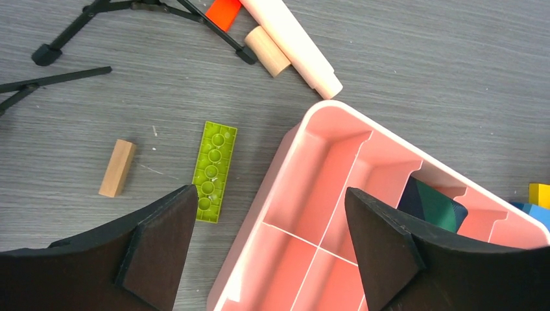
The distance from the camera to the small wooden block near 111,187 is 24.0 cm.
The pale wooden roller near 272,57 measures 2.3 cm across.
The actual length of the small wooden block near 111,187 is close to 5.0 cm.
The longest visible dimension of the pale wooden roller near 272,57 is 5.0 cm.
